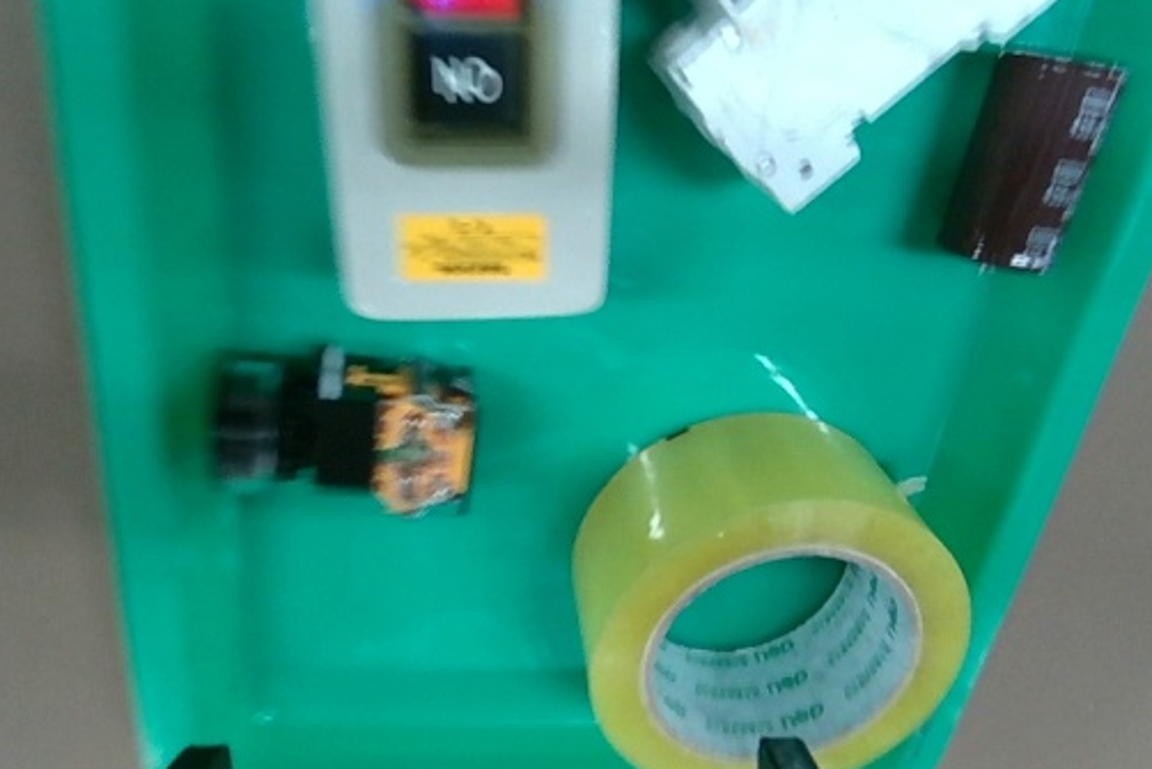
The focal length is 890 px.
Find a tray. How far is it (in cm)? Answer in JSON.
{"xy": [388, 666], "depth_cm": 29.9}
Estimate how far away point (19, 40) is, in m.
0.202
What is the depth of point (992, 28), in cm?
18.9
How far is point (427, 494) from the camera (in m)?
0.237
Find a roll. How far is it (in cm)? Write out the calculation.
Position in the image: (744, 492)
Edges: (583, 640), (953, 560)
Size in pixels = √((953 - 583)² + (640 - 560)²) = 379 px
True size ≈ 10.4 cm
Depth = focal length × true size / size in pixels = 890 × 10.4 / 379 = 24.4 cm
